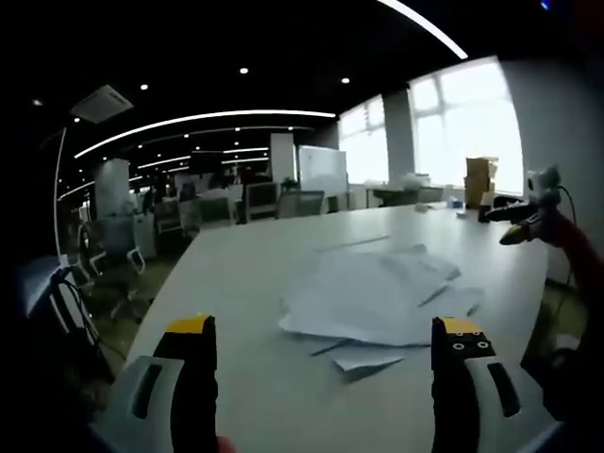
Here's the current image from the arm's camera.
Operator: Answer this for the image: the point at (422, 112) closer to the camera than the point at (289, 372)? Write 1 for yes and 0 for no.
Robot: 0
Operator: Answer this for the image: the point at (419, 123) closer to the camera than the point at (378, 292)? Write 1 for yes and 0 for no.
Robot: 0
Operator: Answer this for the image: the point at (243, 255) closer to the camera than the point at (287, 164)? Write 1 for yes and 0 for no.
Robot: 1
